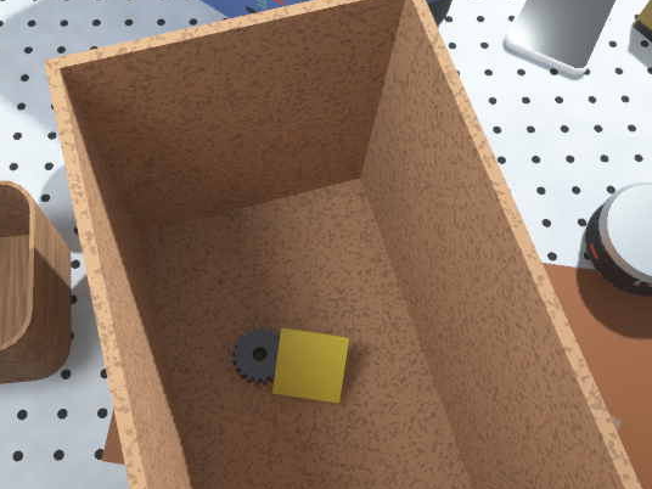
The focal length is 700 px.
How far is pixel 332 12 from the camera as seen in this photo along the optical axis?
37.5 centimetres

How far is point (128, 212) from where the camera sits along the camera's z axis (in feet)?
1.66

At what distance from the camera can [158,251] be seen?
0.54m

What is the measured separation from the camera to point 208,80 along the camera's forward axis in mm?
395

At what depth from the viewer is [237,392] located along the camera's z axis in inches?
19.92

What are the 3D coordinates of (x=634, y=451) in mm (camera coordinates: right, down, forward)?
(221, 150, 513)

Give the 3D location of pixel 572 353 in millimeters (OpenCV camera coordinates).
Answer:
(107, 48, 309)

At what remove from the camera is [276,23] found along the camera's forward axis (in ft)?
1.21

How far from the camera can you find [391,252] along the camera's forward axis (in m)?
0.54

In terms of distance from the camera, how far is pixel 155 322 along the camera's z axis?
1.622 feet

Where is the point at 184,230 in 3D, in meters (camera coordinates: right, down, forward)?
(-0.113, -0.011, 0.551)

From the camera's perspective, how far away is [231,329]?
0.52 m
